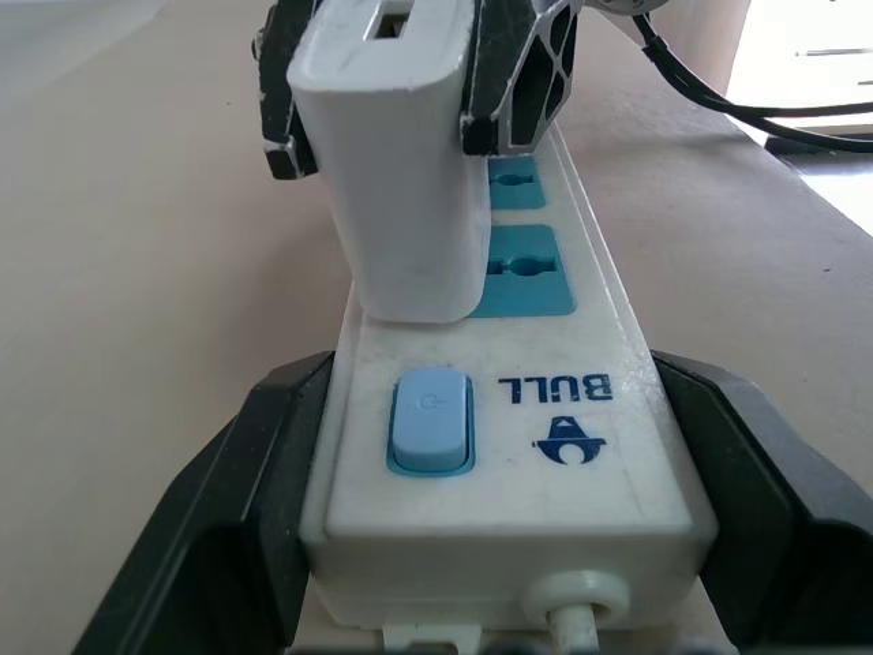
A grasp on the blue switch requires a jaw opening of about 1.2 cm.
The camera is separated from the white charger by 7.4 cm.
